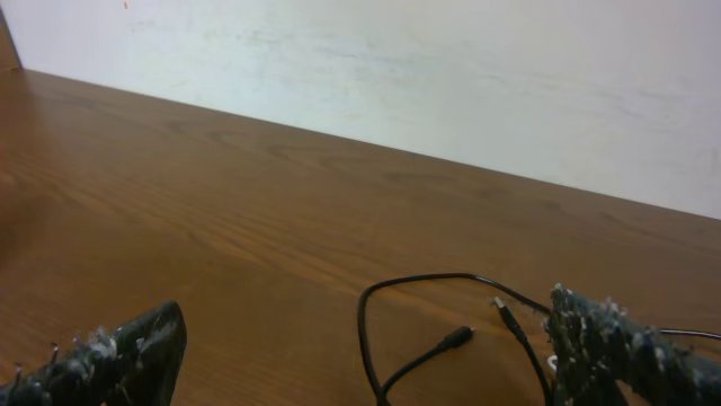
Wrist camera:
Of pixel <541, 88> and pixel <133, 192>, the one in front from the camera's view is pixel <133, 192>.
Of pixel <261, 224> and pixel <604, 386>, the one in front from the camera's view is pixel <604, 386>.
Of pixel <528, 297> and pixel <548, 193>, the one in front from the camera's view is pixel <528, 297>.
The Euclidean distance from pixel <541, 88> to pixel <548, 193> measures 6.0 inches.
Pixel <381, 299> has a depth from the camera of 13.1 inches.
